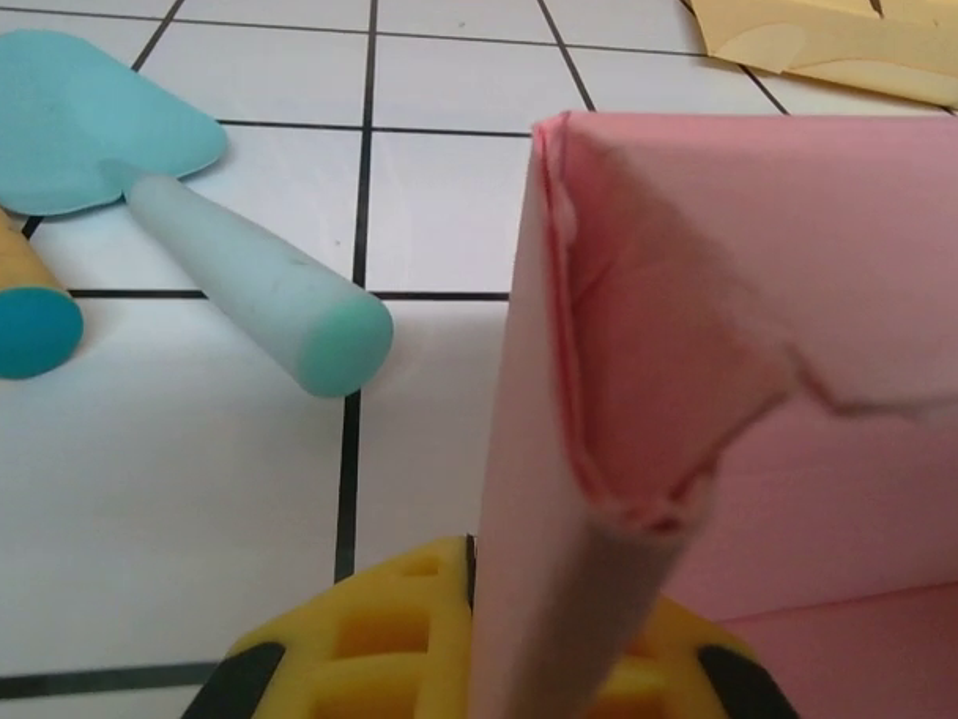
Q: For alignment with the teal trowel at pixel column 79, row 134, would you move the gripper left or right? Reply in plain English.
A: For alignment with the teal trowel at pixel column 79, row 134, the direction of travel is left.
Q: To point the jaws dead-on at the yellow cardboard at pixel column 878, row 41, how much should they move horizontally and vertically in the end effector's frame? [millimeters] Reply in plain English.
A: The sideways and vertical offset from the gripper's axis to the yellow cardboard at pixel column 878, row 41 is 243 millimetres to the right and 70 millimetres up.
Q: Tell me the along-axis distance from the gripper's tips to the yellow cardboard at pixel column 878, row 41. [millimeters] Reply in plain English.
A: Along the gripper's pointing direction, the yellow cardboard at pixel column 878, row 41 lies ahead of the fingertips by 358 millimetres.
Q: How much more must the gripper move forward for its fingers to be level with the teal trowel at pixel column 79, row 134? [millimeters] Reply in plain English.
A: For the fingertips to be even with the teal trowel at pixel column 79, row 134, the arm must advance 144 millimetres.
